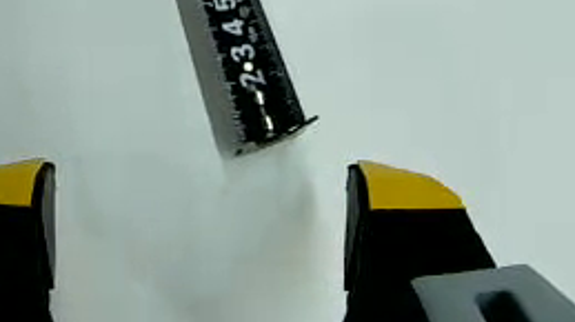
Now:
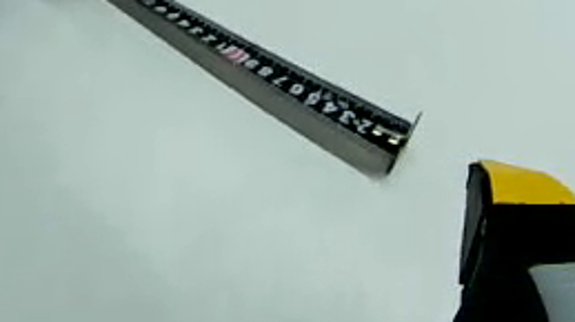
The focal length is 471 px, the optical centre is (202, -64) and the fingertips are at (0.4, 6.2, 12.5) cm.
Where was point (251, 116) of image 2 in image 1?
out of view
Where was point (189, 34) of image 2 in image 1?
out of view
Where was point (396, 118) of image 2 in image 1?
[293, 98]
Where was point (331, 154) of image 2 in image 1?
[200, 88]
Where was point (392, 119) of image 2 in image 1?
[288, 95]
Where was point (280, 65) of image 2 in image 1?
out of view
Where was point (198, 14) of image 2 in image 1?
out of view
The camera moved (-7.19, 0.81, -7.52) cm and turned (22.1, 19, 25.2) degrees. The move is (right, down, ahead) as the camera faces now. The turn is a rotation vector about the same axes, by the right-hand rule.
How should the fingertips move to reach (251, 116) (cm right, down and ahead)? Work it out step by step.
In image 1: out of view, so can't triangulate
Depth: about 21.7 cm
Right of the camera: about 2.4 cm
Down from the camera: about 8.8 cm
Offset = (right, down, depth) - fingertips = (2.4, 8.8, 21.7) - (0.4, 6.2, 12.5) = (2.0, 2.6, 9.2) cm
Would closing now pinch that exact spot? no
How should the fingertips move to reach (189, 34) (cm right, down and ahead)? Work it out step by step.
In image 1: out of view, so can't triangulate
Depth: about 25.8 cm
Right of the camera = (x - centre x) * depth / focal length = (189 - 202) * 25.8 / 471 = -0.7 cm
Down from the camera = (y - centre y) * depth / focal length = (34 - (-64)) * 25.8 / 471 = 5.4 cm
Offset = (right, down, depth) - fingertips = (-0.7, 5.4, 25.8) - (0.4, 6.2, 12.5) = (-1.1, -0.8, 13.3) cm
Would closing now pinch that exact spot? no
